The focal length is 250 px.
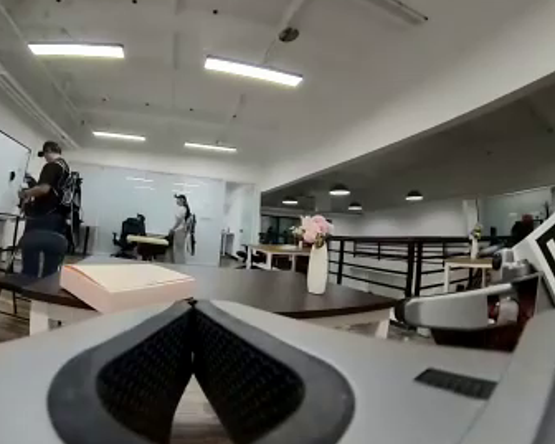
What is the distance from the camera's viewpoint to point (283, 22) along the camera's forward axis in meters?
2.64

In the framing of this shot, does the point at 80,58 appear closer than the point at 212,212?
Yes

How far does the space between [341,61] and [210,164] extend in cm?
397.4

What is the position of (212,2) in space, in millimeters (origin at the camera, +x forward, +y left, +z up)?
(2274, 611, 2673)

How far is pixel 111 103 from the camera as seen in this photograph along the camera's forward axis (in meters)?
4.47

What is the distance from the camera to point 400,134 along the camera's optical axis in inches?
123.58

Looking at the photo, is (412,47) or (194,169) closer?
(412,47)

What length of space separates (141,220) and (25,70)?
3792 mm

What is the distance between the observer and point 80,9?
180.1cm

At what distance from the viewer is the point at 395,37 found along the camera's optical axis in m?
2.99

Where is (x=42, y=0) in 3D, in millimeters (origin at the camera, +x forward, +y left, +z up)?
(1421, 2800, 2818)

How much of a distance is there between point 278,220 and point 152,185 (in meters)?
3.33

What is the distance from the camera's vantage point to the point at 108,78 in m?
3.47

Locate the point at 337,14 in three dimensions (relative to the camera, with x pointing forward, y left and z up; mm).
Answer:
(2613, -954, 2528)

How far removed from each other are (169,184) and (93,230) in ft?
7.40

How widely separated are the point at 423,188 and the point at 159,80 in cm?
756.3

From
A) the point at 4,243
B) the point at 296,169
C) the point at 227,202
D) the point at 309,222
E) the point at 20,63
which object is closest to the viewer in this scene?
the point at 309,222

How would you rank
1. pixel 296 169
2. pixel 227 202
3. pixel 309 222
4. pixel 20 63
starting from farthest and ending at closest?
pixel 227 202 → pixel 296 169 → pixel 20 63 → pixel 309 222

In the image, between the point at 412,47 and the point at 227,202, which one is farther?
the point at 227,202

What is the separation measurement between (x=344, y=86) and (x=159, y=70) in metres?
3.30

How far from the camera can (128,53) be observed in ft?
9.59

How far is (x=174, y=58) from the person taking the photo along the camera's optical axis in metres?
3.25

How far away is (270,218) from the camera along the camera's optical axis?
6565 mm
